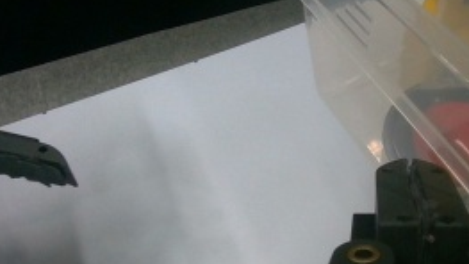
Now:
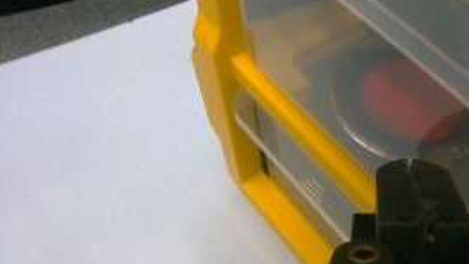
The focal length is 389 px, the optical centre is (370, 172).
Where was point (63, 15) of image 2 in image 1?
[225, 23]
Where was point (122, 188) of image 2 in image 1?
[313, 145]
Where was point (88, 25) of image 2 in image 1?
[242, 32]
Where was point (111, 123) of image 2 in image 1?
[304, 96]
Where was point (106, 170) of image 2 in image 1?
[301, 130]
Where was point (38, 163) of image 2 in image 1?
[254, 121]
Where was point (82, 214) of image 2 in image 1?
[285, 162]
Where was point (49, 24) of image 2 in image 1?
[214, 30]
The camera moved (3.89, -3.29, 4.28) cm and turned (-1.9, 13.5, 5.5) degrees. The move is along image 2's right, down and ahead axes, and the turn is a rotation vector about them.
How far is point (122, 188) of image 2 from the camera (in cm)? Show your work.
Same point in image 1: (313, 145)
Lens distortion: small
Without the rotation = (313, 145) rotated by (1.9, -13.5, -5.5) degrees = (211, 140)
Disparity in x = 211 − 122 = 89 px
Pixels from centre = 211 − 370 = -159 px
Depth = (focal length × move right − pixels from centre × move ahead) ÷ disparity = (389 × 3.89 − (-159) × 4.28) ÷ 89 = (1513.21 − (-680.52)) ÷ 89 = 2193.73 ÷ 89 = 24.6 cm
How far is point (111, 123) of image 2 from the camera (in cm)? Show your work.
Same point in image 1: (304, 96)
Lens distortion: small
Without the rotation = (304, 96) rotated by (1.9, -13.5, -5.5) degrees = (195, 88)
Disparity in x = 195 − 111 = 84 px
Pixels from centre = 195 − 370 = -175 px
Depth = (focal length × move right − pixels from centre × move ahead) ÷ disparity = (389 × 3.89 − (-175) × 4.28) ÷ 84 = (1513.21 − (-749)) ÷ 84 = 2262.21 ÷ 84 = 26.9 cm
